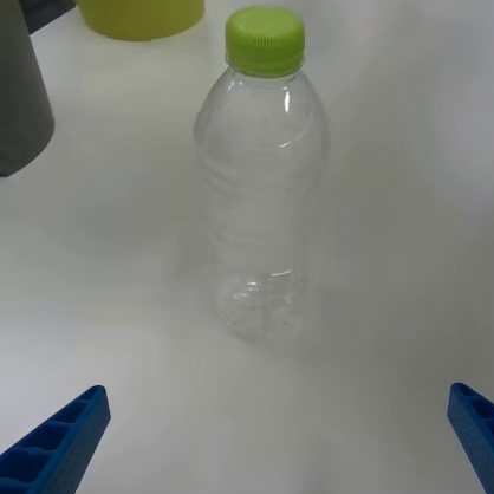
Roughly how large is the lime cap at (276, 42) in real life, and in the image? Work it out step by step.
True size ≈ 3.1 cm
Edge pixels: (225, 42), (304, 42)
Size in the image = 304 - 225 = 79 px
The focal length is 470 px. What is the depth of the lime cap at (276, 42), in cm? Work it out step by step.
Depth = focal length · true size / size in the image = 470 · 3.1 / 79 = 18.4 cm
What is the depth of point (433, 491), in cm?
27.7
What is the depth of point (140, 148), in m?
0.445
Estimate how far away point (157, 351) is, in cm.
32.2
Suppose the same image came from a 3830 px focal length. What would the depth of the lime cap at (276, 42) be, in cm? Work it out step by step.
Depth = focal length · true size / size in the image = 3830 · 3.1 / 79 = 150.3 cm
